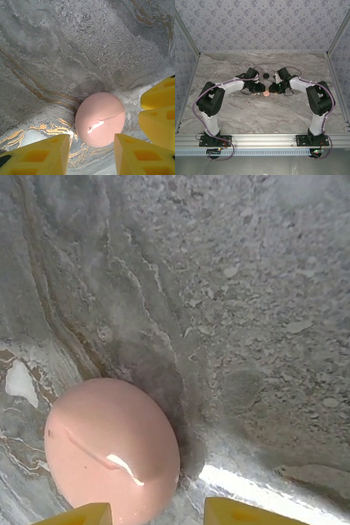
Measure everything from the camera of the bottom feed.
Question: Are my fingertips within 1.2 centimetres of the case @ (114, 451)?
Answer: no

